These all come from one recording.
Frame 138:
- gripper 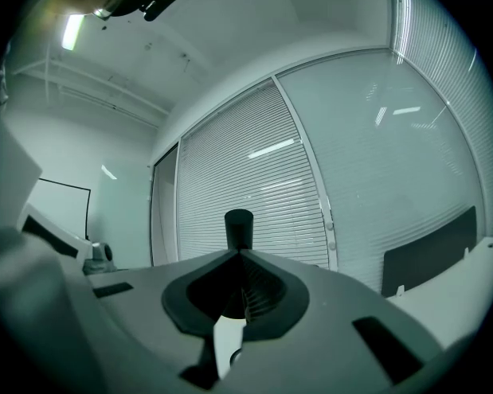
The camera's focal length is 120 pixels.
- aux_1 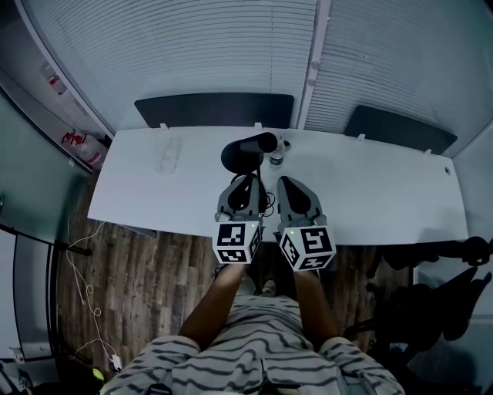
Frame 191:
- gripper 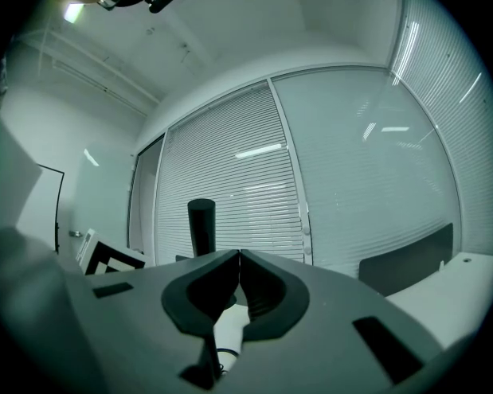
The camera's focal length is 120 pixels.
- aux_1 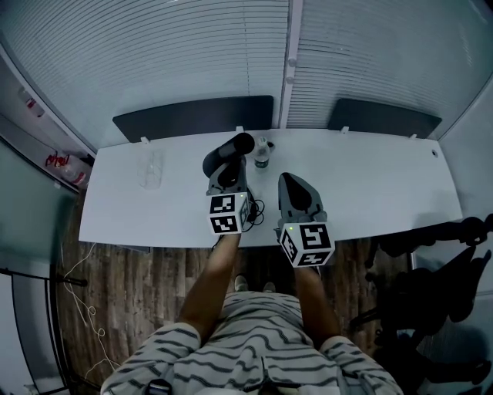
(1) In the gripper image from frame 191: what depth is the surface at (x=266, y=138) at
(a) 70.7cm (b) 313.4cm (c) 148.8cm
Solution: (a)
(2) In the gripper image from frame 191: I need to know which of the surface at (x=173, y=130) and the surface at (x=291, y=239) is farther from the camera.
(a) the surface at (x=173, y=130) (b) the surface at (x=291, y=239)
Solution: (a)
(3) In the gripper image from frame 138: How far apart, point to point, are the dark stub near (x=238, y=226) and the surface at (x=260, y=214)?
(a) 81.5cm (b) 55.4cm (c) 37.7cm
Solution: (b)
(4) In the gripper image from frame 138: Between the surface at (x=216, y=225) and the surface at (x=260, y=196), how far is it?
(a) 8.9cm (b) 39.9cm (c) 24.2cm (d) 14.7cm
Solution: (b)
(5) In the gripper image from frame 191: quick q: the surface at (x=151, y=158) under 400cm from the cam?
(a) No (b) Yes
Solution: (b)
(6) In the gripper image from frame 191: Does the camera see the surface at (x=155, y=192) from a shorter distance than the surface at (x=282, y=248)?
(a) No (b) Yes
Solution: (a)
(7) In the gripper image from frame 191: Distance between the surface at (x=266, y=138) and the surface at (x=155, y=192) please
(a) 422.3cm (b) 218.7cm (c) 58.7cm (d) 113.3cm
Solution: (d)
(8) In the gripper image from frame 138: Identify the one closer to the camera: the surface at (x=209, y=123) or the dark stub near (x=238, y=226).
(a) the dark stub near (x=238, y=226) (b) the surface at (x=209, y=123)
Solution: (a)
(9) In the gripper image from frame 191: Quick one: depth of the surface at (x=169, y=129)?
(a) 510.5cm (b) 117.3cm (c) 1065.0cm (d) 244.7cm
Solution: (b)
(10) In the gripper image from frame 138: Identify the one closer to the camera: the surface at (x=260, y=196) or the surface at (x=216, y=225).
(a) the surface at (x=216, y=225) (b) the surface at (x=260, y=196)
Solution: (b)
